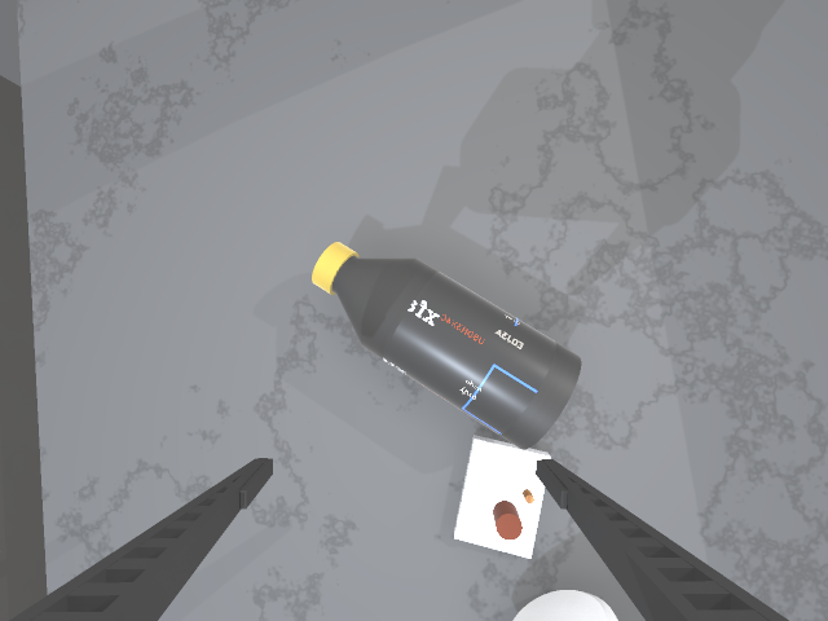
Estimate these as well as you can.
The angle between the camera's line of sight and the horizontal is 83°.
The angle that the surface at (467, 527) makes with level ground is 0°.
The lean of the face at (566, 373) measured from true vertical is 56°.
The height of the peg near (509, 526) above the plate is 18 mm.
